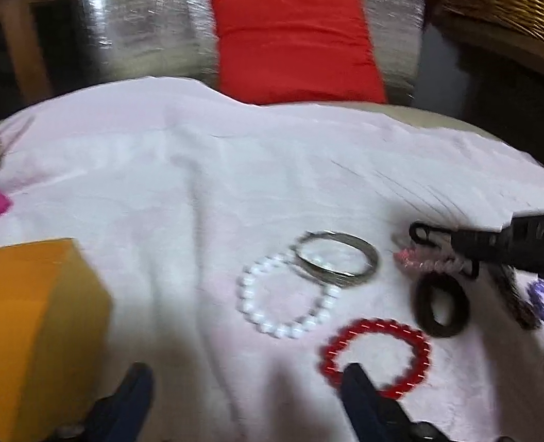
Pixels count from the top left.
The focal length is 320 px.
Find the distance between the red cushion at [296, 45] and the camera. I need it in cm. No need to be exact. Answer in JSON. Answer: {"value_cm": 69}
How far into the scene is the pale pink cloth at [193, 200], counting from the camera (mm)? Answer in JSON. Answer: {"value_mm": 301}
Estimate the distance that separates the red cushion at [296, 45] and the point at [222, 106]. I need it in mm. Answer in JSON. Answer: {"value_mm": 336}
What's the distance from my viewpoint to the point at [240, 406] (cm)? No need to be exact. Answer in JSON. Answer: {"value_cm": 15}
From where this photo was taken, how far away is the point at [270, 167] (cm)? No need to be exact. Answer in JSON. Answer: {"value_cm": 35}
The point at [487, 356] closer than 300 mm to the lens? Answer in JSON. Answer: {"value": true}
